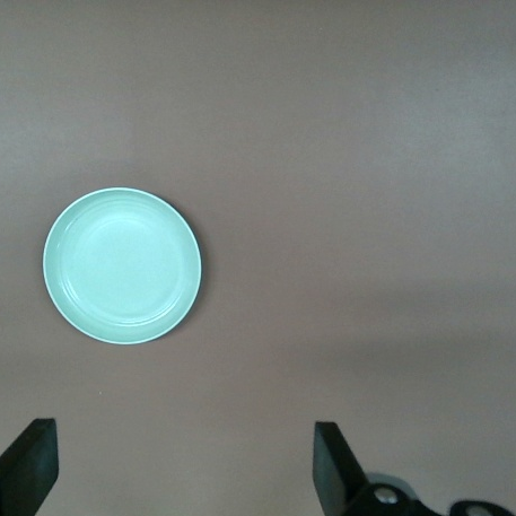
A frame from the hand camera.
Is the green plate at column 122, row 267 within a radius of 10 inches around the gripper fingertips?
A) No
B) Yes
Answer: A
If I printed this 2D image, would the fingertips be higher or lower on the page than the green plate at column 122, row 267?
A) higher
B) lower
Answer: B
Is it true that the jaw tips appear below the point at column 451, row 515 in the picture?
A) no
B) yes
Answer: A
